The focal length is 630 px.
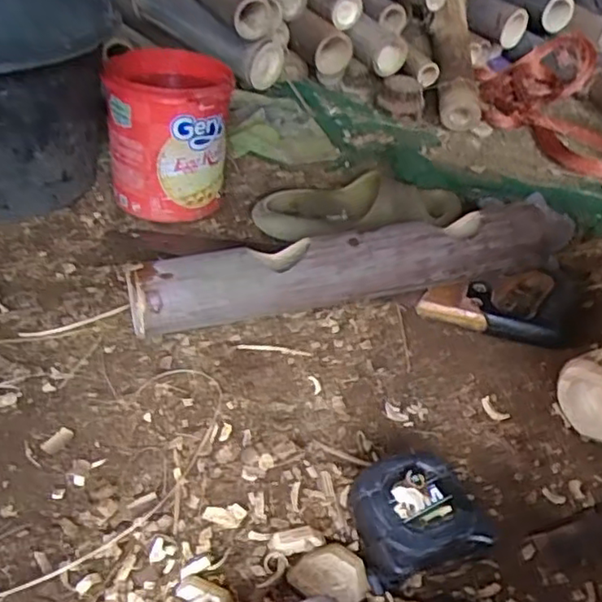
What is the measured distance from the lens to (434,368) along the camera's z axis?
0.597 metres

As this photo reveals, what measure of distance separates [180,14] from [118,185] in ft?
1.260

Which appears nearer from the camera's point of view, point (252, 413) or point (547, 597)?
point (547, 597)

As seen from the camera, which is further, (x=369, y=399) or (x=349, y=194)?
(x=349, y=194)

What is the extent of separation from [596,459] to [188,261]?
1.271 feet

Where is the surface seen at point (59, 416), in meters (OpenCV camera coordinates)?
(-0.194, 0.093, 0.508)

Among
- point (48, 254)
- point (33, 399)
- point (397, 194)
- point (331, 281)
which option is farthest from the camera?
point (397, 194)

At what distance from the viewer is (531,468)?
518 mm

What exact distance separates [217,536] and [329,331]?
236 millimetres

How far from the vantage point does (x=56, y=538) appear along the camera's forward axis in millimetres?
431

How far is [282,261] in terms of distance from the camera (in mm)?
613

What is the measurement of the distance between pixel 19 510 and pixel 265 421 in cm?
19.1

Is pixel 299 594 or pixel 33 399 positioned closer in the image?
pixel 299 594

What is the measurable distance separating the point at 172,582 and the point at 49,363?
23.3 centimetres

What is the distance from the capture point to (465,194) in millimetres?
815

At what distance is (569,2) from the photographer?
50.80 inches

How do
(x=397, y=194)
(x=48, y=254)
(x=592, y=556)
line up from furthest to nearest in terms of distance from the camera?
(x=397, y=194), (x=48, y=254), (x=592, y=556)

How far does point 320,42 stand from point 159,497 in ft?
2.679

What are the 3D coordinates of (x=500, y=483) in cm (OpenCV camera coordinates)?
(15.8, 14.4, 49.9)

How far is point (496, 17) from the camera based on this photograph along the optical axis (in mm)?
1245

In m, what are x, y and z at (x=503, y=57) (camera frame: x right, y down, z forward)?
(0.414, -0.499, 1.292)

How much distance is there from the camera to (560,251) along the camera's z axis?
758 mm

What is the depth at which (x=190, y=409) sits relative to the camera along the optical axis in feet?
1.732
